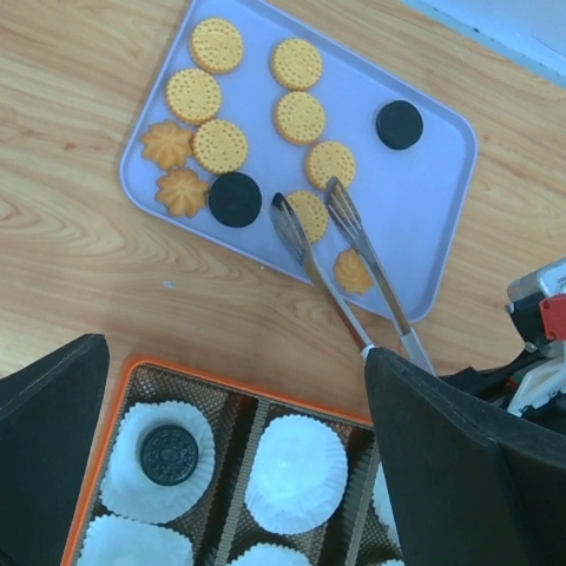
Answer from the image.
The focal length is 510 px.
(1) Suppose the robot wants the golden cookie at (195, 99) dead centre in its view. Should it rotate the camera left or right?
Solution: left
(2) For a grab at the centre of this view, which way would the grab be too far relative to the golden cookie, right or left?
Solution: right
